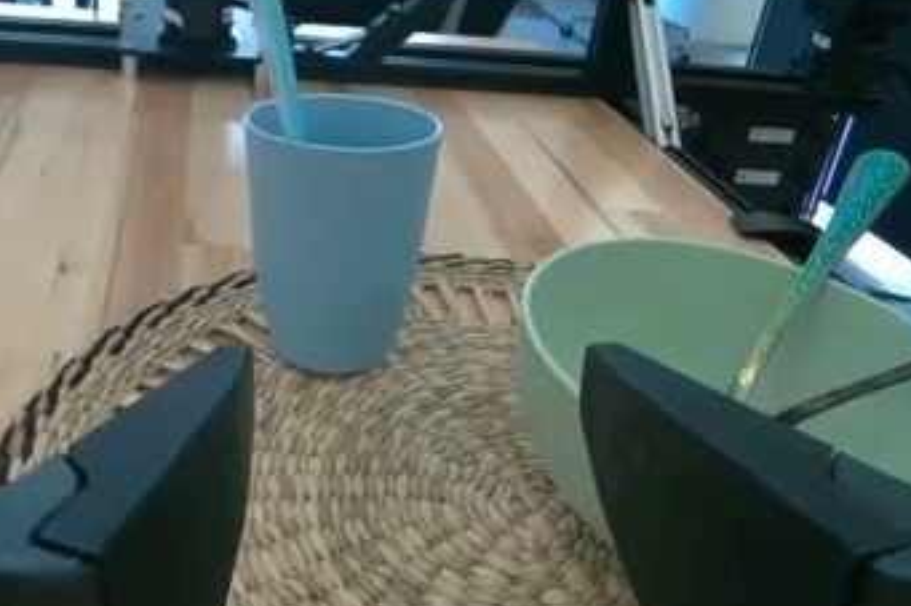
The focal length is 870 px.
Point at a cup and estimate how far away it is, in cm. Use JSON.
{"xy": [343, 185], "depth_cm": 31.7}
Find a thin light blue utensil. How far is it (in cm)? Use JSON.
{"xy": [877, 177], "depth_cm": 33.7}
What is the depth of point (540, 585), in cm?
27.6
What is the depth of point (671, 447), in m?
0.083
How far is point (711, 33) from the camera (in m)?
3.457
